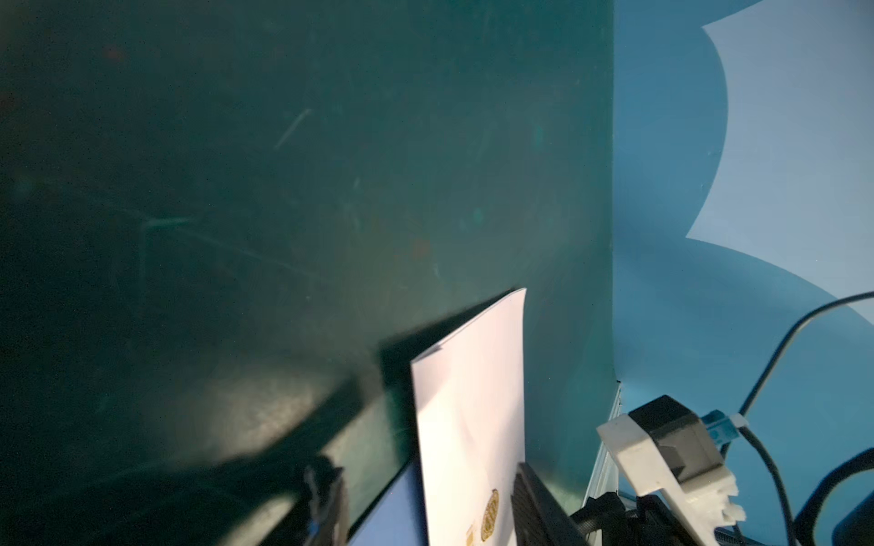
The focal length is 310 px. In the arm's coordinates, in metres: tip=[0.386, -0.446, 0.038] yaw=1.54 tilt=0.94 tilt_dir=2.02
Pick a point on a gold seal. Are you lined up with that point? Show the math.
Gold seal: at (490, 516)
Going straight down, the gripper lands at: (379, 443)
Gap right in the picture ≈ 0.082 m
Gap up in the picture ≈ -0.076 m
Picture right, in the arm's axes = (cos(yaw), sin(yaw)) = (cos(1.54), sin(1.54)) = (0.031, 1.000)
Picture up, in the arm's axes = (-sin(yaw), cos(yaw)) = (-1.000, 0.031)
Move = gap right · picture right + gap up · picture up = 0.082 · (0.031, 1.000) + (-0.076) · (-1.000, 0.031) = (0.079, 0.080) m
Goal = tip + move = (0.386, -0.446) + (0.079, 0.080) = (0.465, -0.366) m
Distance to move = √(0.079² + 0.080²) = 0.112 m
Lined up (within 0.02 m)? 0.112 ≥ 0.02, so no
